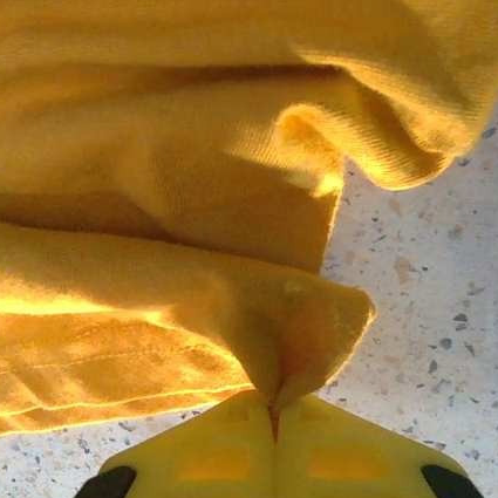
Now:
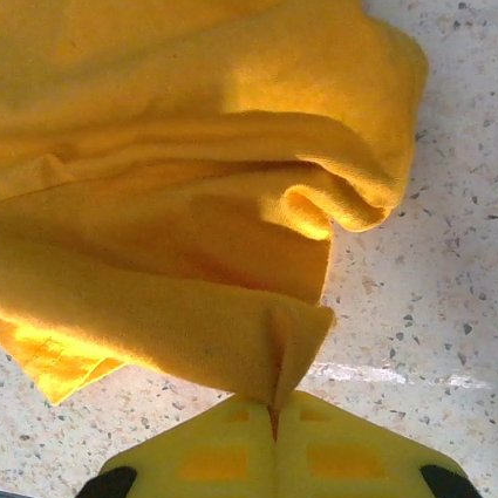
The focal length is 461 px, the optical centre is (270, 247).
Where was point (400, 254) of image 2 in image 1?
[456, 225]
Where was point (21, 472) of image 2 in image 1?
out of view
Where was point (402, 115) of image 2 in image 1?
out of view
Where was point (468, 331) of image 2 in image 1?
out of view
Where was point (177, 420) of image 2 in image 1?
[126, 444]
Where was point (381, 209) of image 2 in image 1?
[438, 155]
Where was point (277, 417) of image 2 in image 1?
on the gripper
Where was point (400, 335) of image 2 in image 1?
[446, 342]
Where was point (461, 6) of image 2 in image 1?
out of view
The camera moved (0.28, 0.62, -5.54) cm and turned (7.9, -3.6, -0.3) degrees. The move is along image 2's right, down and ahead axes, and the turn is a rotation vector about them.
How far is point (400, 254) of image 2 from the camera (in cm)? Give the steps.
In image 1: (456, 225)
Lens distortion: small
With the camera's turn undone = (456, 225) rotated by (-7.9, 3.6, 0.3) degrees = (491, 290)
Shift in x = 491 - 400 = 91 px
Pixels from centre = 491 - 270 = 221 px
Depth = (focal length × move right - pixels from centre × move ahead) / shift = (461 × 0.28 - 221 × (-5.54)) / 91 = (129.08 - (-1224.34)) / 91 = 1353.42 / 91 = 14.9 cm
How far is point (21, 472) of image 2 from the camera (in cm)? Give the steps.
In image 1: out of view, so can't triangulate
Depth ≈ 20.8 cm
